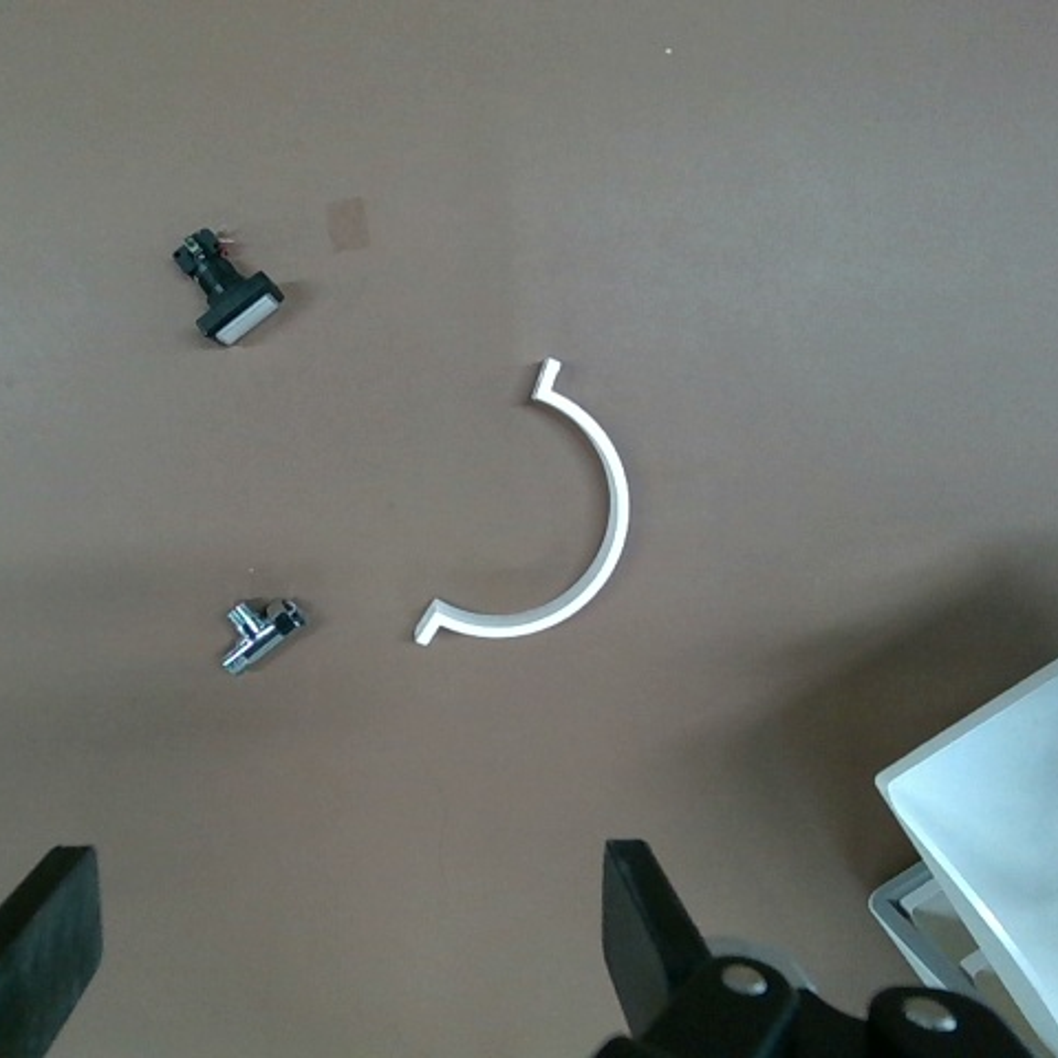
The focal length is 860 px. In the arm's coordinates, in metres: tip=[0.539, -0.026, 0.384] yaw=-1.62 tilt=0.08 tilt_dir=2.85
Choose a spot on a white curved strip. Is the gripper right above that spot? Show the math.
White curved strip: pixel (494, 627)
Where the gripper would land: (406, 532)
Error right in the picture ≈ 0.054 m
Error up in the picture ≈ -0.060 m
Picture right, in the arm's axes = (cos(yaw), sin(yaw)) = (cos(-1.62), sin(-1.62)) = (-0.049, -0.999)
Picture up, in the arm's axes = (-sin(yaw), cos(yaw)) = (0.999, -0.049)
Move = error right × picture right + error up × picture up = 0.054 × (-0.049, -0.999) + (-0.060) × (0.999, -0.049) = (-0.063, -0.051) m
Target = tip + move = (0.539, -0.026) + (-0.063, -0.051) = (0.476, -0.077) m
Distance to move = √((-0.063)² + (-0.051)²) = 0.081 m
Lined up (within 0.02 m)? 0.081 ≥ 0.02, so no
